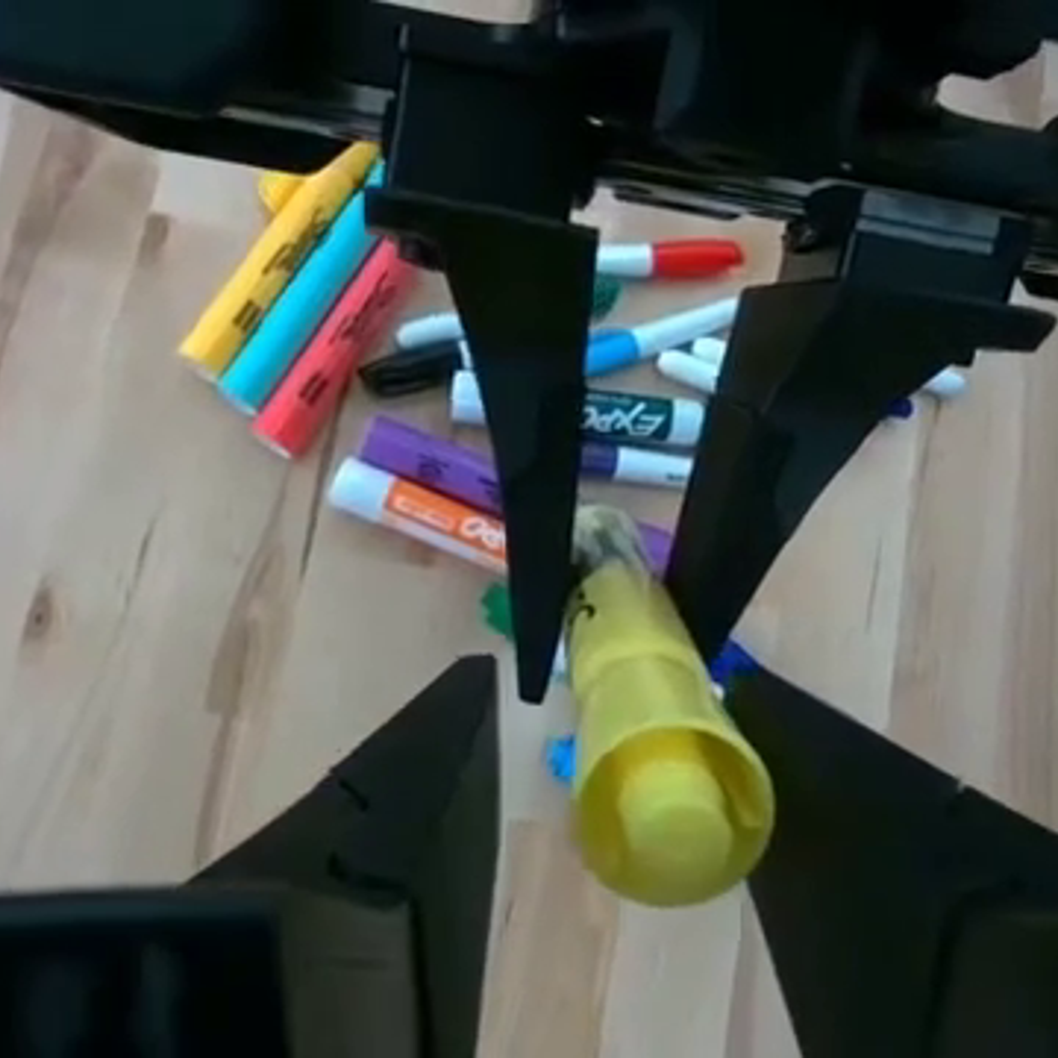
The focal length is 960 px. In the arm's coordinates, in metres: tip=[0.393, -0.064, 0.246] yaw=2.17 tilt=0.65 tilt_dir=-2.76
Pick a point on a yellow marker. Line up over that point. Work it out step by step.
Yellow marker: pixel (677, 803)
Where the gripper would land: (625, 703)
Gap right in the picture ≈ -0.002 m
Gap up in the picture ≈ -0.011 m
Picture right, in the arm's axes = (cos(yaw), sin(yaw)) = (cos(2.17), sin(2.17)) = (-0.564, 0.826)
Picture up, in the arm's axes = (-sin(yaw), cos(yaw)) = (-0.826, -0.564)
Move = gap right × picture right + gap up × picture up = -0.002 × (-0.564, 0.826) + (-0.011) × (-0.826, -0.564) = (0.010, 0.005) m
New position = tip + move = (0.393, -0.064) + (0.010, 0.005) = (0.403, -0.059) m
Distance to move = √(0.010² + 0.005²) = 0.011 m
Lined up before the move (within 0.02 m)? 0.011 < 0.02, so yes
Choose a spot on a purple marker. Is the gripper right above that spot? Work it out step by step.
Purple marker: pixel (401, 451)
Where the gripper would land: (625, 703)
Gap right in the picture ≈ -0.025 m
Gap up in the picture ≈ 0.110 m
Picture right, in the arm's axes = (cos(yaw), sin(yaw)) = (cos(2.17), sin(2.17)) = (-0.564, 0.826)
Picture up, in the arm's axes = (-sin(yaw), cos(yaw)) = (-0.826, -0.564)
Move = gap right × picture right + gap up × picture up = -0.025 × (-0.564, 0.826) + 0.110 × (-0.826, -0.564) = (-0.077, -0.083) m
New position = tip + move = (0.393, -0.064) + (-0.077, -0.083) = (0.316, -0.147) m
Distance to move = √((-0.077)² + (-0.083)²) = 0.113 m
Lined up (within 0.02 m)? 0.113 ≥ 0.02, so no
